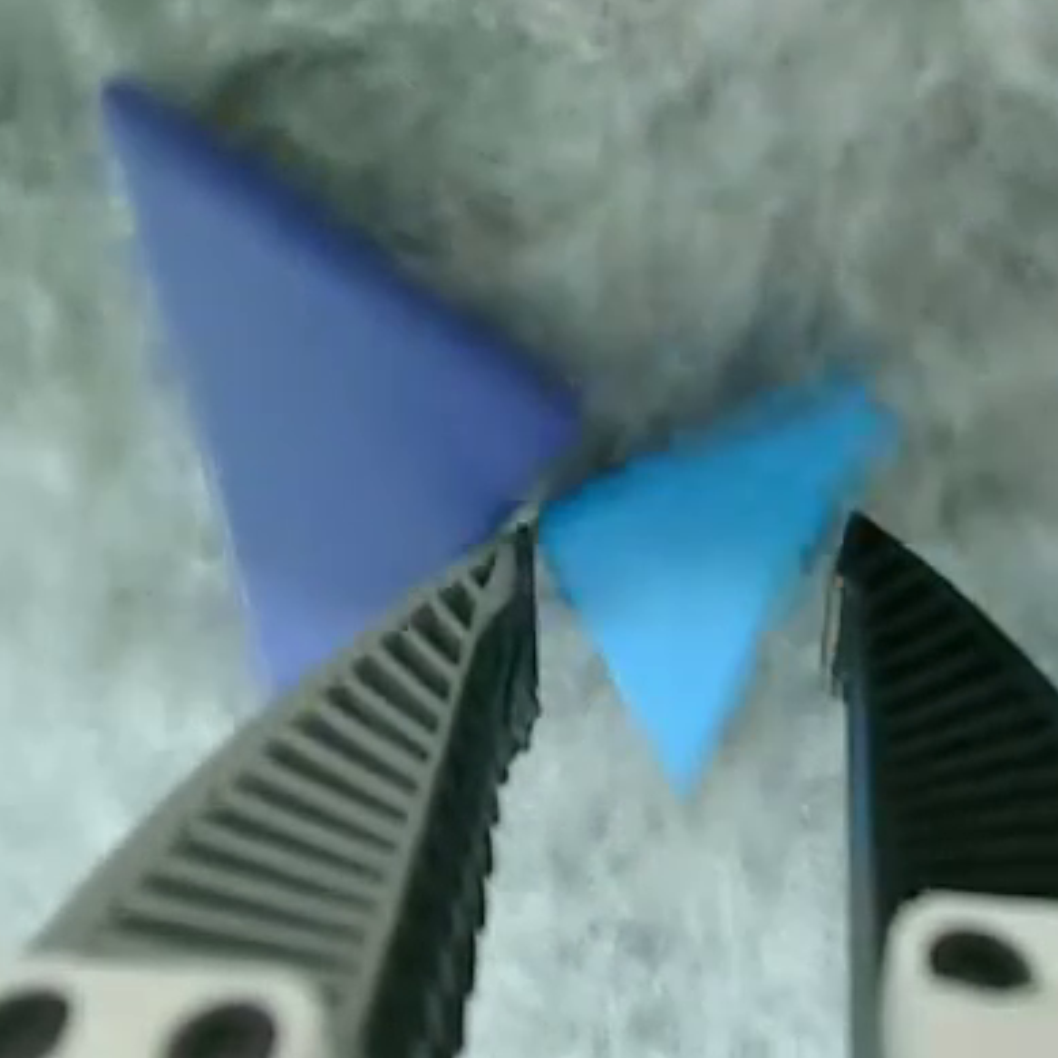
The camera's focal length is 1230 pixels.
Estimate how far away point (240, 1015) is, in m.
0.07
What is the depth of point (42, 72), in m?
0.11
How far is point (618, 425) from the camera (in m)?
0.12
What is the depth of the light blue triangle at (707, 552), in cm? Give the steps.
Actual size ≈ 2.2 cm
Edge pixels: (586, 486), (784, 595)
Apparent size = √((784 − 586)² + (595 − 486)²) = 226 px
Distance = focal length × actual size / apparent size = 1230 × 2.2 / 226 = 12.0 cm
